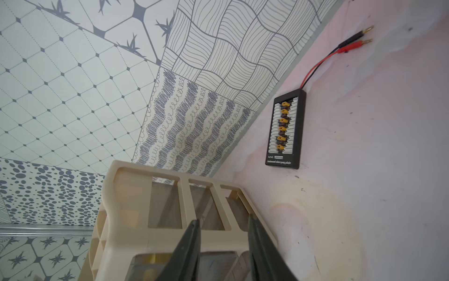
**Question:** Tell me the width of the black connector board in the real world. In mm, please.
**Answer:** ~67 millimetres

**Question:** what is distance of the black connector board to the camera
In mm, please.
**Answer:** ~317 millimetres

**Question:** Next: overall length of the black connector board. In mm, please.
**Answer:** ~143 millimetres

